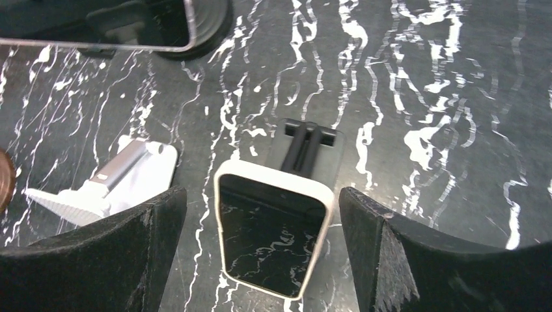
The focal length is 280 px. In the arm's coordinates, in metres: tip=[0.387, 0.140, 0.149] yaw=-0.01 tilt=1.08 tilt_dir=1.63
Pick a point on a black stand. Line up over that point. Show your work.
Black stand: at (307, 146)
Spot straight below the gripper: (285, 204)
Offset right in the picture ≈ 0.025 m
Offset up in the picture ≈ 0.049 m
Picture right, in the arm's axes = (cos(yaw), sin(yaw)) = (cos(-0.01), sin(-0.01)) = (1.000, -0.010)
Picture up, in the arm's axes = (-sin(yaw), cos(yaw)) = (0.010, 1.000)
Move = offset right * picture right + offset up * picture up = 0.025 * (1.000, -0.010) + 0.049 * (0.010, 1.000) = (0.025, 0.049) m
New position = tip + move = (0.387, 0.140) + (0.025, 0.049) = (0.412, 0.189) m
Distance to move = sqrt(0.025^2 + 0.049^2) = 0.055 m
Already lined up (within 0.02 m)? 0.055 >= 0.02, so no
